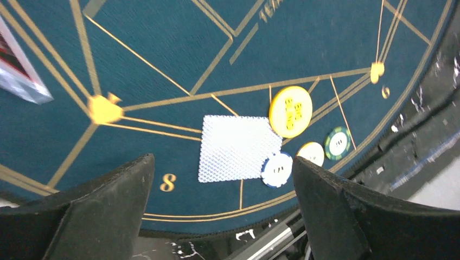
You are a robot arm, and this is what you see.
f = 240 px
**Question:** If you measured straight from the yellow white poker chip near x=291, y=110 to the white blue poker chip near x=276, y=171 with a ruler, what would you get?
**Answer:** Around 67 millimetres

